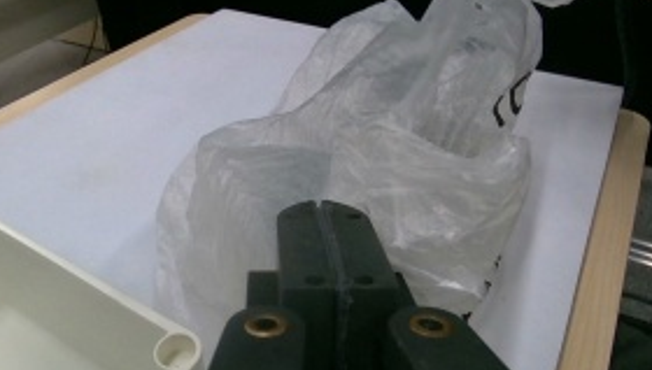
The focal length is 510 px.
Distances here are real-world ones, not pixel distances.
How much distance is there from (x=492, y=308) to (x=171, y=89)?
0.38 m

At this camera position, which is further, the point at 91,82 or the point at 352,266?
the point at 91,82

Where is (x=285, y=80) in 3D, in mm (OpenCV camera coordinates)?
(-45, -113, 552)

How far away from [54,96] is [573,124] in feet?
1.71

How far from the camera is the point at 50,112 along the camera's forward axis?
48.1 cm

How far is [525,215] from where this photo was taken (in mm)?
394

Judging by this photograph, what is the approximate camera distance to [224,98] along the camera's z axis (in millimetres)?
514

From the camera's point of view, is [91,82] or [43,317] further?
[91,82]

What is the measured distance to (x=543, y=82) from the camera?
22.01 inches

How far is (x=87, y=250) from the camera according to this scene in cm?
34.1

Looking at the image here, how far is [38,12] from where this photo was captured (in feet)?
5.34

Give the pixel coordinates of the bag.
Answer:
[380, 152]

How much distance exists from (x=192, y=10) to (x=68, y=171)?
4.265ft

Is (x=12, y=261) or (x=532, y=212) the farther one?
(x=532, y=212)

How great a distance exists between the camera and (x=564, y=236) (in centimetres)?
37.7

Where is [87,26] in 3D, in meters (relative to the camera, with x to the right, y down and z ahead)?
(-1.038, -0.690, 2.127)

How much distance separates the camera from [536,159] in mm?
448
